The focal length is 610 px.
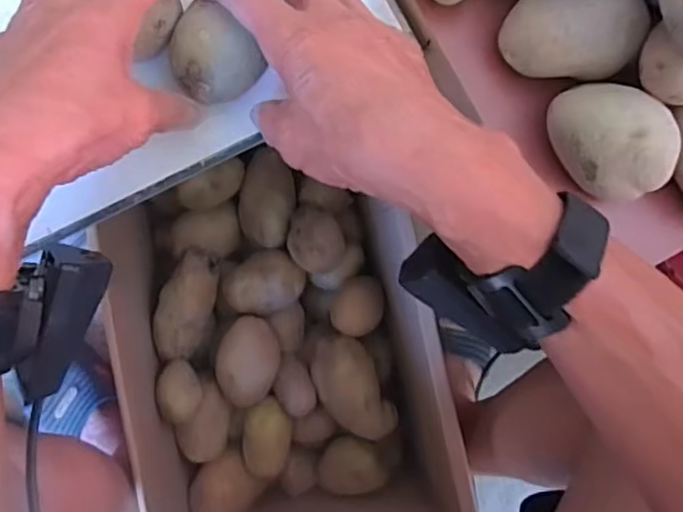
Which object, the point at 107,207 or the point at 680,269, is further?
the point at 680,269

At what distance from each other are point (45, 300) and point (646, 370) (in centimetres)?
26.6

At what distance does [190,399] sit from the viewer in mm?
620

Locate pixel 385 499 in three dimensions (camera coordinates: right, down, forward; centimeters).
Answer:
(4.4, 24.9, 68.2)

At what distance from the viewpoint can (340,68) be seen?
10.98 inches

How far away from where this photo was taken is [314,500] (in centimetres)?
70.4

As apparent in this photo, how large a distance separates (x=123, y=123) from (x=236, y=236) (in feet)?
1.337

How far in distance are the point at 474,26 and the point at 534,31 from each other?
0.139 feet

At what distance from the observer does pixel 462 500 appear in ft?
1.845

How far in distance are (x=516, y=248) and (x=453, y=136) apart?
5.5 cm

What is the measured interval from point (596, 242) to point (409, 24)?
0.205m

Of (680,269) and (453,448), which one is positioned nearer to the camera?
(453,448)

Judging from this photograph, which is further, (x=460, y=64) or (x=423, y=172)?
(x=460, y=64)

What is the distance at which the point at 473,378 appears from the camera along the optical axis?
2.454 ft

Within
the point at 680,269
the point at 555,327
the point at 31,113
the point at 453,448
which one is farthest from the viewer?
the point at 680,269

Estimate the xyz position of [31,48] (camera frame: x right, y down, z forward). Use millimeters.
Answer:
(-141, -94, 261)

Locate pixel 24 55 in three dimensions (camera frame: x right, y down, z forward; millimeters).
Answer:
(-142, -90, 258)

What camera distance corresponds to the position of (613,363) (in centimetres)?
27.3

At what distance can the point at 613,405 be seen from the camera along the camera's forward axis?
28.3cm

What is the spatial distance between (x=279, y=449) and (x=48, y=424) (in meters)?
0.267

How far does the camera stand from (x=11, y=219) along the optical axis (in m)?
0.242

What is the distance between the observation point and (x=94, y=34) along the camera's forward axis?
0.885 feet

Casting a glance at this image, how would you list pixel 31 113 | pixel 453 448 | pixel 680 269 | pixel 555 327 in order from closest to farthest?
pixel 31 113
pixel 555 327
pixel 453 448
pixel 680 269
